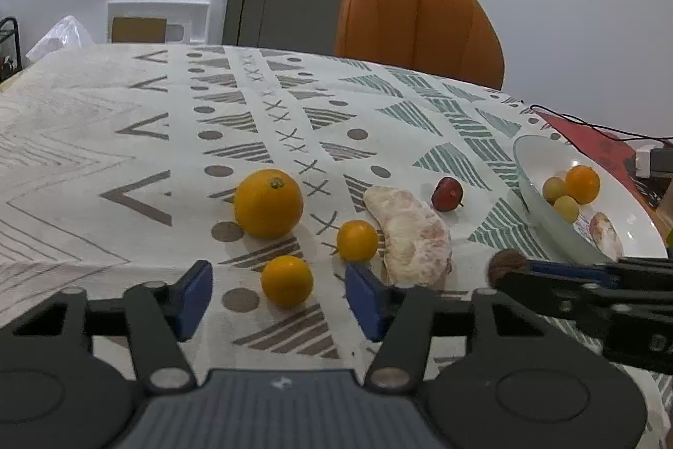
In terms of distance to the camera, which is greater: the small orange or the orange chair? Tell me briefly.
The orange chair, by depth.
Estimate the camera's range to the small red fruit. Give it in centimetres. Tell me briefly.
Approximately 25.2 centimetres.
Looking at the small orange, how wide is it? Give it in centimetres. Tell me briefly.
About 2.5 centimetres.
What's the length of the vector from the orange chair at (418, 21) to the small orange at (286, 280)? Give it in centimetres. Tell me briefly.
Straight line: 78.5 centimetres.
